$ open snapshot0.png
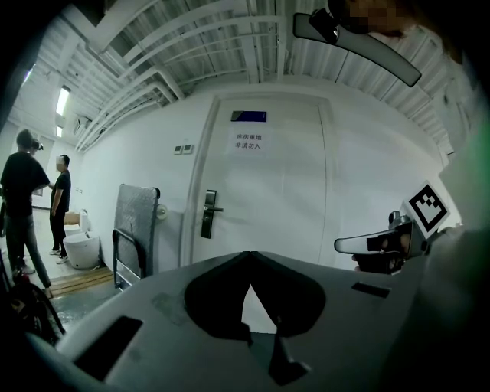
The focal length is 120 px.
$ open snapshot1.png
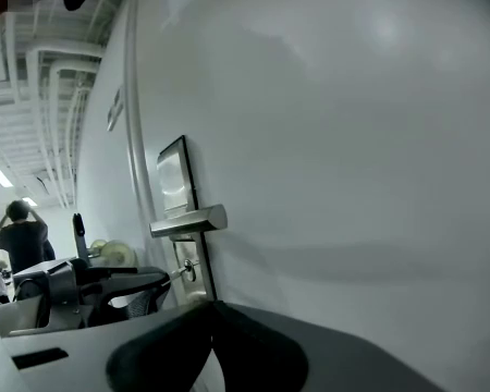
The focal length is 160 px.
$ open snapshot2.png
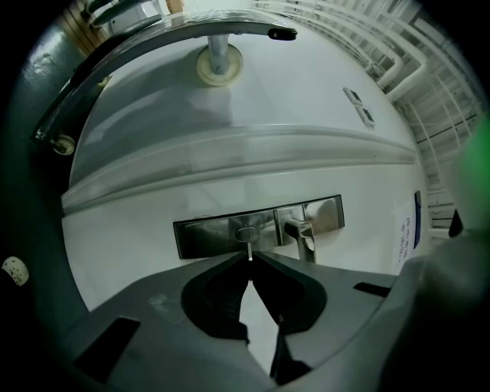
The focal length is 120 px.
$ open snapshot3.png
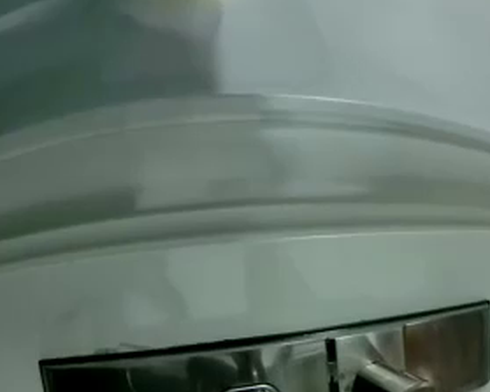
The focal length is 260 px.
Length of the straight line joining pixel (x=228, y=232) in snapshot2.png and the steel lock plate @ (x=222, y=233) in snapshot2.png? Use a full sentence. As the crow flies, pixel (x=228, y=232) in snapshot2.png to the steel lock plate @ (x=222, y=233) in snapshot2.png is 1.0 centimetres.
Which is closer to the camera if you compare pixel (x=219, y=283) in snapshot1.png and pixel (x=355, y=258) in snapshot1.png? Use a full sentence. Between pixel (x=355, y=258) in snapshot1.png and pixel (x=219, y=283) in snapshot1.png, the nearer to the camera turns out to be pixel (x=355, y=258) in snapshot1.png.
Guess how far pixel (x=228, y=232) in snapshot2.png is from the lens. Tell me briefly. The depth of pixel (x=228, y=232) in snapshot2.png is 17.4 centimetres.
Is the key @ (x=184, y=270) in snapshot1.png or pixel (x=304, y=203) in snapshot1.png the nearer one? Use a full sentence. Of the two, the key @ (x=184, y=270) in snapshot1.png and pixel (x=304, y=203) in snapshot1.png, the one nearest the camera is pixel (x=304, y=203) in snapshot1.png.
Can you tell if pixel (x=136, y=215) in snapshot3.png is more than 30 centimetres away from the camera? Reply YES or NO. NO.
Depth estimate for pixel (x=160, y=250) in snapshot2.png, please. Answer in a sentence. The camera's distance to pixel (x=160, y=250) in snapshot2.png comes out to 17.2 centimetres.
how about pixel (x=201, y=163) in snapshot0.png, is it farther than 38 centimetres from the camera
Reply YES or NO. YES.
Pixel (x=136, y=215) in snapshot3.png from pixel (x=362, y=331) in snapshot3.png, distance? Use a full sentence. A straight line from pixel (x=136, y=215) in snapshot3.png to pixel (x=362, y=331) in snapshot3.png would be 15.4 centimetres long.
